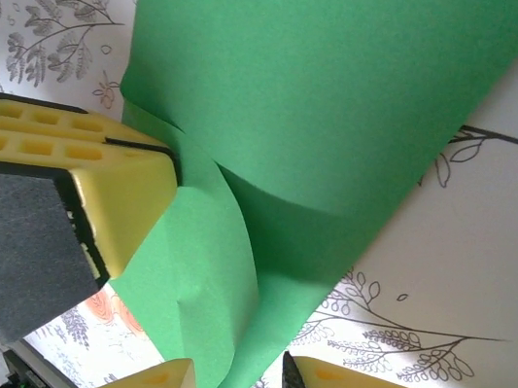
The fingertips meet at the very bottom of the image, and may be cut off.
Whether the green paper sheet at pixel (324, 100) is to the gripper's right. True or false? true
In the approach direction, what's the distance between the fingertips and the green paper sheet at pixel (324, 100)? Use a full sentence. Along where the gripper points, the separation between its tips and the green paper sheet at pixel (324, 100) is 20 mm.
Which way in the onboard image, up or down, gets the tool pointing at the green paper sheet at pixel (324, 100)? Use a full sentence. Judging by the wrist camera, the tool tip reaches alignment with the green paper sheet at pixel (324, 100) by moving up.
